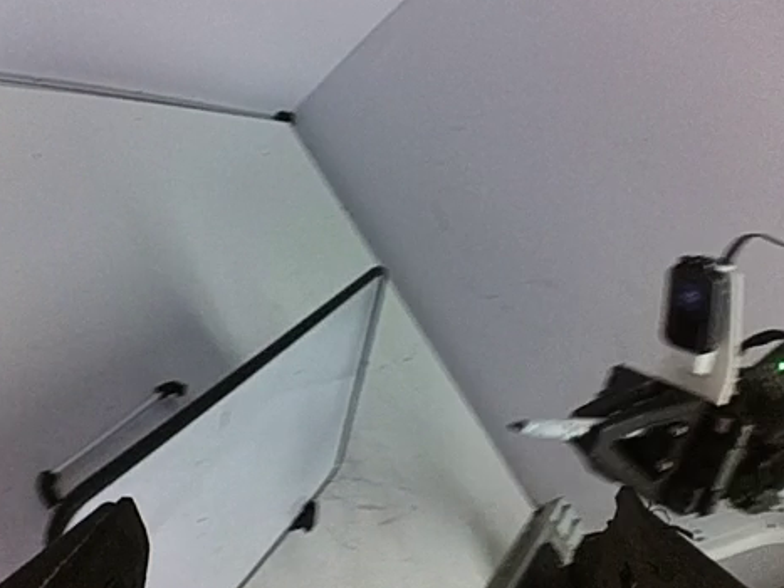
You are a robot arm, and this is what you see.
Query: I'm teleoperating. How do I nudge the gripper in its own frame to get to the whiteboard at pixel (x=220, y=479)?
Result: left: 8.1 centimeters / down: 13.6 centimeters / forward: 12.9 centimeters
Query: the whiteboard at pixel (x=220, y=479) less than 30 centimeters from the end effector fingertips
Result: yes
